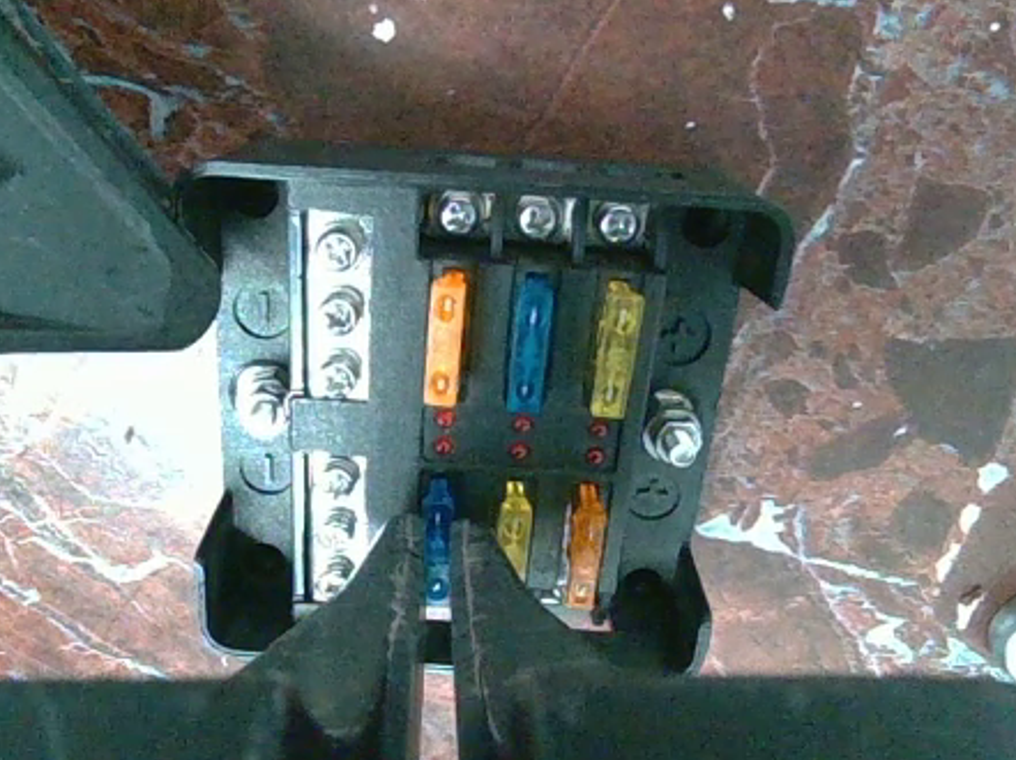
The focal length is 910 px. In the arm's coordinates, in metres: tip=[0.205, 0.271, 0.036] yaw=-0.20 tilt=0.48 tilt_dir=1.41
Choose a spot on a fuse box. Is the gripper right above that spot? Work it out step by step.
Fuse box: pixel (480, 342)
Going straight down, the gripper lands at: (414, 534)
Offset right in the picture: about 0.011 m
Offset up in the picture: about 0.032 m
Picture right, in the arm's axes = (cos(yaw), sin(yaw)) = (cos(-0.20), sin(-0.20)) = (0.980, -0.199)
Picture up, in the arm's axes = (-sin(yaw), cos(yaw)) = (0.199, 0.980)
Move = offset right * picture right + offset up * picture up = 0.011 * (0.980, -0.199) + 0.032 * (0.199, 0.980) = (0.017, 0.029) m
Goal = tip + move = (0.205, 0.271) + (0.017, 0.029) = (0.222, 0.300) m
Length of the move = sqrt(0.017^2 + 0.029^2) = 0.034 m
Lined up (within 0.02 m)? 0.034 >= 0.02, so no
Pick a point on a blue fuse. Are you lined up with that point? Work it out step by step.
Blue fuse: pixel (537, 295)
Going straight down, the gripper lands at: (414, 534)
Offset right in the picture: about 0.019 m
Offset up in the picture: about 0.041 m
Picture right, in the arm's axes = (cos(yaw), sin(yaw)) = (cos(-0.20), sin(-0.20)) = (0.980, -0.199)
Picture up, in the arm's axes = (-sin(yaw), cos(yaw)) = (0.199, 0.980)
Move = offset right * picture right + offset up * picture up = 0.019 * (0.980, -0.199) + 0.041 * (0.199, 0.980) = (0.027, 0.036) m
Goal = tip + move = (0.205, 0.271) + (0.027, 0.036) = (0.232, 0.307) m
Length of the move = sqrt(0.027^2 + 0.036^2) = 0.045 m
Lined up (within 0.02 m)? 0.045 >= 0.02, so no
